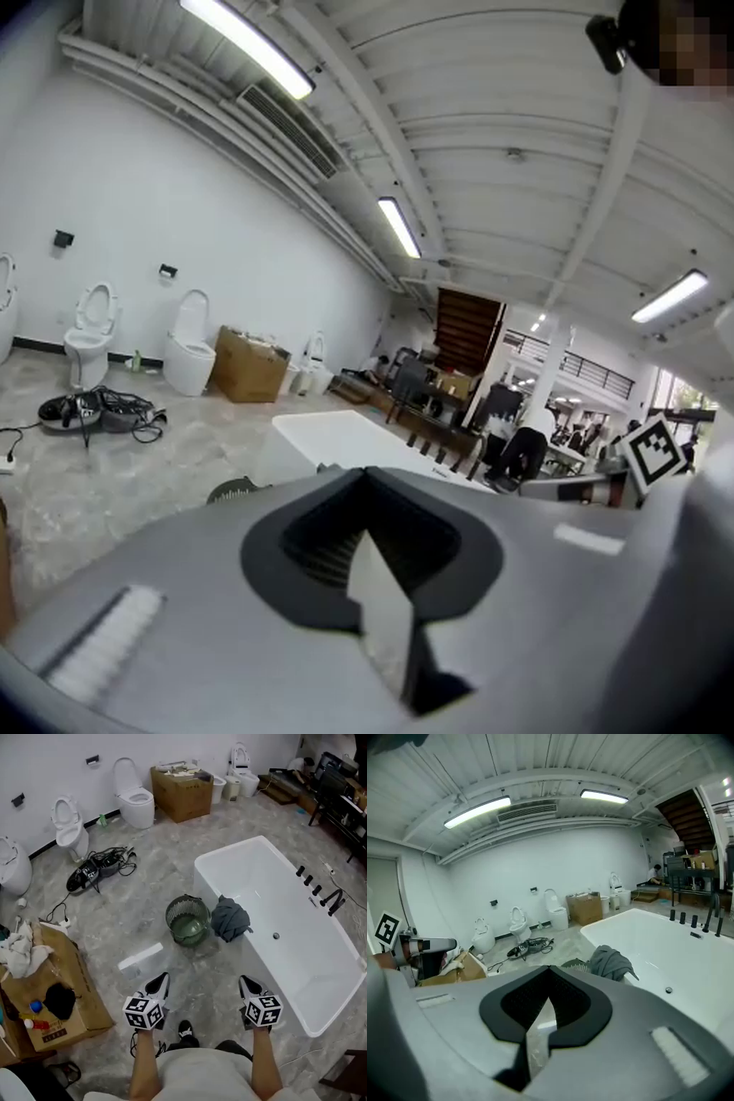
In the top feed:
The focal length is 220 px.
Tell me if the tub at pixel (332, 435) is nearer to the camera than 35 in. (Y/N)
N
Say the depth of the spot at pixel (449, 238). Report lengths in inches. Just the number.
103.3
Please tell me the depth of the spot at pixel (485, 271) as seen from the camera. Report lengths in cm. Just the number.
307.9
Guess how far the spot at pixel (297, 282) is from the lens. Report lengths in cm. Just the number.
296.4
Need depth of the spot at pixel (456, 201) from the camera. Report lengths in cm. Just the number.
190.6
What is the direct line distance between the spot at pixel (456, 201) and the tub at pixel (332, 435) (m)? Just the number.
2.589
